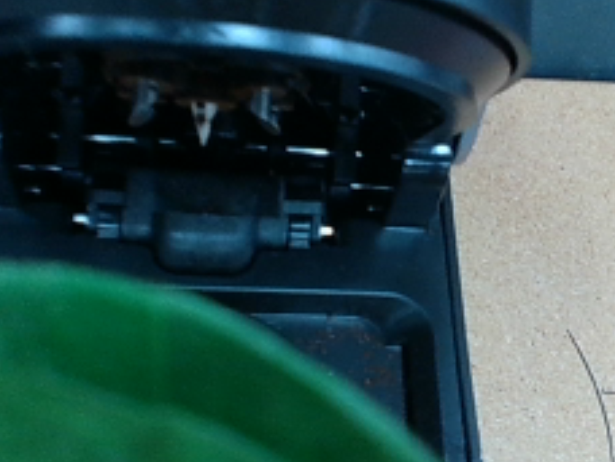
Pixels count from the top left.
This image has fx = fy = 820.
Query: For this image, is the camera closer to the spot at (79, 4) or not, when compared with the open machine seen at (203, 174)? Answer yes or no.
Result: Yes.
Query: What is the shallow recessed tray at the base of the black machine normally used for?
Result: It is normally used for catching drips and spills.
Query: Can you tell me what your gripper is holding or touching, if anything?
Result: I can't tell for certain, as only a large, blurry green object is visible close to the camera and no grip on it can be seen.
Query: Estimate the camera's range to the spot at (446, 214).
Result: Its depth is about 200 mm.
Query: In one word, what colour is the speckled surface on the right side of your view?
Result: Tan
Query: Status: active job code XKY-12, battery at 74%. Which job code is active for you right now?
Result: The active job code is XKY-12.
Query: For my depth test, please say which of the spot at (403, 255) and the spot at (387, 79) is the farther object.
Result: That's the spot at (403, 255).
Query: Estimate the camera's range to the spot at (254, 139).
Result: About 197 mm.
